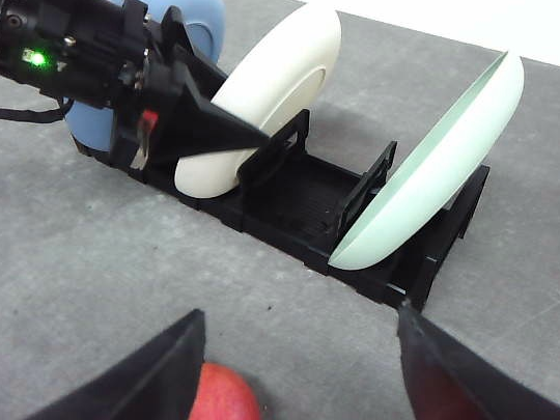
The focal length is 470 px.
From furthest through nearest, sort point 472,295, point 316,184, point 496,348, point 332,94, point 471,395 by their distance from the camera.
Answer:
point 332,94 > point 316,184 > point 472,295 > point 496,348 > point 471,395

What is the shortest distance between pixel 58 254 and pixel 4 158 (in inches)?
6.61

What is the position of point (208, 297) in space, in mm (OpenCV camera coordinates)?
(-59, 72, 391)

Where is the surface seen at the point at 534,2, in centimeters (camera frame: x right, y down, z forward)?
(33.9, -27.6, 61.4)

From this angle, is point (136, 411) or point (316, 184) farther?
point (316, 184)

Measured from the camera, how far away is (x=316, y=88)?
412 mm

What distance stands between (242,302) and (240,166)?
0.366 feet

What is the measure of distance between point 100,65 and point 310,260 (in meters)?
0.219

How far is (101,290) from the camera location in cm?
39.6

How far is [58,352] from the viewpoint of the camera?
1.180ft

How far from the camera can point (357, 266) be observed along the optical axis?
1.035ft

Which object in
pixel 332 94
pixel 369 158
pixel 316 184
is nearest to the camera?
pixel 316 184

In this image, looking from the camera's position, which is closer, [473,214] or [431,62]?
[473,214]

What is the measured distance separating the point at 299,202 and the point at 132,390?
1.234 feet

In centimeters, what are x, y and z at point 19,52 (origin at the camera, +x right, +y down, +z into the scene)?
(-15.2, -9.2, 28.3)

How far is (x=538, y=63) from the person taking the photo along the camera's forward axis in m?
0.643

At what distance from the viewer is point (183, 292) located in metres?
0.393

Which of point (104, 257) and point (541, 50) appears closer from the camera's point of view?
point (104, 257)

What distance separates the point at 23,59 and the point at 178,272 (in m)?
0.199

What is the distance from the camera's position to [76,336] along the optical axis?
36.8 cm

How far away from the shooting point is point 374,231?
0.924 ft

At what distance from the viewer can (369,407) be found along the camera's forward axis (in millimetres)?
325

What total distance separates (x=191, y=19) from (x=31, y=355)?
11.68 inches
